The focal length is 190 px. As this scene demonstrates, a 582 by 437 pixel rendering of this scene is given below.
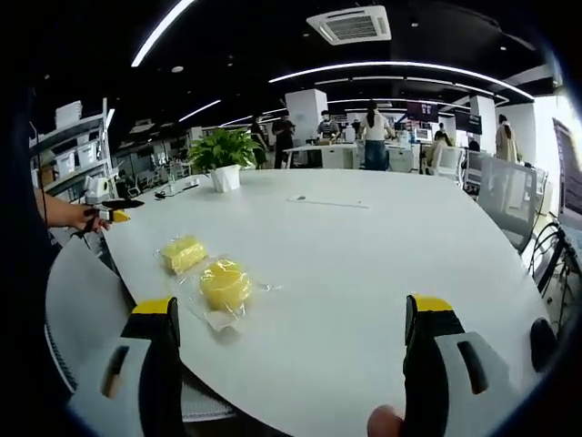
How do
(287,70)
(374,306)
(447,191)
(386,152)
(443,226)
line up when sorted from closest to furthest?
1. (374,306)
2. (443,226)
3. (447,191)
4. (386,152)
5. (287,70)

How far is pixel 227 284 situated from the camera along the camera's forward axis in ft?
0.83

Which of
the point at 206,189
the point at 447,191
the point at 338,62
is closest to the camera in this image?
the point at 447,191

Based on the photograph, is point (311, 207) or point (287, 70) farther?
point (287, 70)

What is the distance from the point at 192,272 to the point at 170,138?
6600 millimetres

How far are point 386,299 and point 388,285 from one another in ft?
0.11

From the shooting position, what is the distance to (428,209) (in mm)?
524

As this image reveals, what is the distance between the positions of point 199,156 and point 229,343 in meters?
0.88

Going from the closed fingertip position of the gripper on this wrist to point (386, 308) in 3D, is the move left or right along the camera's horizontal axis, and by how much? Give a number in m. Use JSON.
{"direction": "right", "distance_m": 0.117}

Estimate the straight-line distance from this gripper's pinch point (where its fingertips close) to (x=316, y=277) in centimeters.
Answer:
18.9

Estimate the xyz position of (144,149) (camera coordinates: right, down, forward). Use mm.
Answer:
(-4679, -2076, 4460)

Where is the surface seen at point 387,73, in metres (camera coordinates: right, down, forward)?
(2.349, -3.502, 3.320)

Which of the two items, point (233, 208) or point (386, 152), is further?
point (386, 152)

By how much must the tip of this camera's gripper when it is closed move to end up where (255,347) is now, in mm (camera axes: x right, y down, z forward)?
(-54, 100, 58)

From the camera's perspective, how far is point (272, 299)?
26.4 cm

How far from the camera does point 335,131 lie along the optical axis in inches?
162.82

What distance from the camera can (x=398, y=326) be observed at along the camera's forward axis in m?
0.18

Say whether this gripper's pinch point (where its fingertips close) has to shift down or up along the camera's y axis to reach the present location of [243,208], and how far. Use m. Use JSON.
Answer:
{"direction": "up", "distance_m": 0.079}

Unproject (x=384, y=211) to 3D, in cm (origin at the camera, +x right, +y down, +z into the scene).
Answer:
(28.4, -1.2, 54.7)

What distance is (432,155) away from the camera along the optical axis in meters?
1.97

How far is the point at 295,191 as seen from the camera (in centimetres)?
80.5

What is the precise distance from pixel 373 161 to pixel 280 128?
2258mm

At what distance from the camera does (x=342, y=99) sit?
5.24 m

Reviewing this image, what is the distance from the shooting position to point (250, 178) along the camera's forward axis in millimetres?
1190

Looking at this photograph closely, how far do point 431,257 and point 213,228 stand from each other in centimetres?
56.4

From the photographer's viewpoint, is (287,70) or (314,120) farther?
(314,120)

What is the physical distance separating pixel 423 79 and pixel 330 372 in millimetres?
5775
